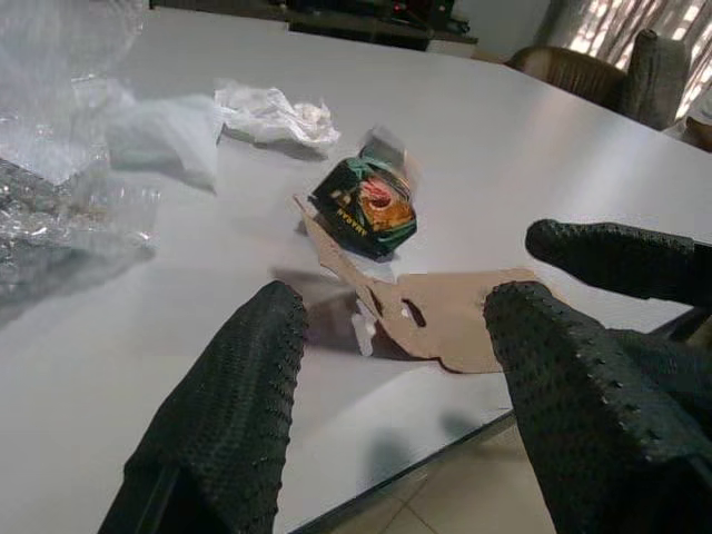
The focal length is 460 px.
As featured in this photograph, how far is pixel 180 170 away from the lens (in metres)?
0.252

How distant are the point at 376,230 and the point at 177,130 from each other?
120 millimetres

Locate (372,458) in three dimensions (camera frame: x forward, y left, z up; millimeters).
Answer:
(142, -4, -61)

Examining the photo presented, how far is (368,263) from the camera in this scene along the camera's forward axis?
0.235 meters

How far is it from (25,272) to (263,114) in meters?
0.210

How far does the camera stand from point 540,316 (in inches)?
3.23

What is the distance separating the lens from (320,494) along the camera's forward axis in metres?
0.129

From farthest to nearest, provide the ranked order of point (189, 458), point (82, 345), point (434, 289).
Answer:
point (434, 289)
point (82, 345)
point (189, 458)

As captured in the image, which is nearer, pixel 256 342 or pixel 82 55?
pixel 256 342

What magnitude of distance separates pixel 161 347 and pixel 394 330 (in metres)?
0.089

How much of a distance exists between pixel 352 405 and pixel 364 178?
0.383 feet

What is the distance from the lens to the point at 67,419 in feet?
0.419

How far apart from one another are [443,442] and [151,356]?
104mm

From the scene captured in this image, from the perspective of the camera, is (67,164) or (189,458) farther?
(67,164)

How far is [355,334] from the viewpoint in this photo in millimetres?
187

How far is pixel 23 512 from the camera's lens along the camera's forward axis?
107mm

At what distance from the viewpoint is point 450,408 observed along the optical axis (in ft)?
0.546

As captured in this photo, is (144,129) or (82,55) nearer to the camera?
(82,55)

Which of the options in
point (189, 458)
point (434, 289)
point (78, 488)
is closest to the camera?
point (189, 458)

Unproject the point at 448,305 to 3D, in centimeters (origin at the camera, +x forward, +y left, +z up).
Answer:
(21.3, -4.3, -1.9)

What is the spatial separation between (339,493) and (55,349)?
10.3 centimetres

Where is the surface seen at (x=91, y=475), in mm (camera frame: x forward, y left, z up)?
(117, 70, -56)

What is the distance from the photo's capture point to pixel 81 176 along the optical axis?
0.569 ft
